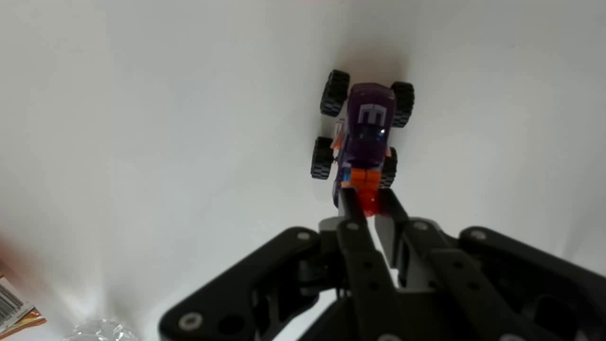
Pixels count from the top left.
How far is the spot at pixel 411,121 away from the spot at pixel 443,55, in inches?
1.8 in
What's the depth of the toy man near 366,179 in this frame, in inches?
7.6 in
Give me the depth of the spot at pixel 209,206. In inches, please.
10.2 in
Under 7 in from the camera, the spot at pixel 261,274?
yes
Let me know the depth of the spot at pixel 567,208. In inches, please.
10.1 in
Based on this photo, what's the distance between the spot at pixel 440,42 and the toy man near 366,179, in inches?
4.1 in
